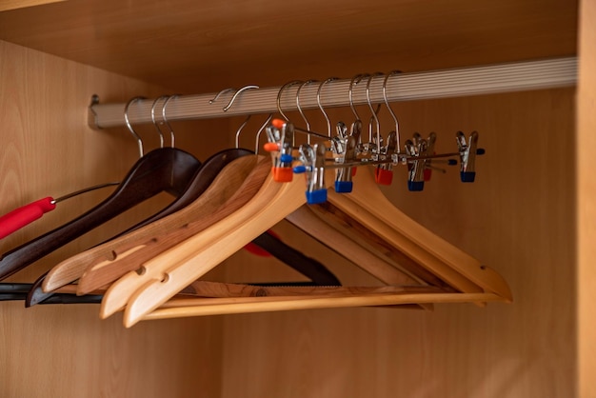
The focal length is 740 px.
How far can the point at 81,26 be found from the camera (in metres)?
1.12

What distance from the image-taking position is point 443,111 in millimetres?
1477

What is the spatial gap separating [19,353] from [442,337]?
31.2 inches

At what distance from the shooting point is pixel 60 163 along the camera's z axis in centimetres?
131

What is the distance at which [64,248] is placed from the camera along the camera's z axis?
1338mm

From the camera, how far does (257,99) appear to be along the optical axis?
1.15 m

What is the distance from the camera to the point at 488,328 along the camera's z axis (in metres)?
1.42

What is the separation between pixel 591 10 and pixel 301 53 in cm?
61

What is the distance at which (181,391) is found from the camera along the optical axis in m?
1.60

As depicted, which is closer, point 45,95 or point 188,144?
point 45,95

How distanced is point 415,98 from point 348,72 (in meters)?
0.43

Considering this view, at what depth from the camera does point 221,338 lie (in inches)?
68.0

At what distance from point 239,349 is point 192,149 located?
48 cm

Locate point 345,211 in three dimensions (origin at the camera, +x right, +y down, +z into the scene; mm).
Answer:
(66, 18, 1035)

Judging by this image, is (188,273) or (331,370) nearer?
(188,273)

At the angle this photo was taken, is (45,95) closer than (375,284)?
Yes

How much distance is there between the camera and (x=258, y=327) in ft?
5.56

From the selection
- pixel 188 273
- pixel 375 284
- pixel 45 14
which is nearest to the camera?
pixel 188 273

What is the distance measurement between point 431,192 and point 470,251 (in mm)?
144

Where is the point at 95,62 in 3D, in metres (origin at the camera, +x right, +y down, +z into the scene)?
(-0.37, -0.25, 1.36)

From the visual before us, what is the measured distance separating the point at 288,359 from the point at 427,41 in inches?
32.0

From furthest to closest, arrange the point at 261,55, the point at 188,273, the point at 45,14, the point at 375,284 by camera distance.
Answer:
the point at 375,284
the point at 261,55
the point at 45,14
the point at 188,273

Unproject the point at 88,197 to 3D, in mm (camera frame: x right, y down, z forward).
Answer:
(-390, -3, 1366)
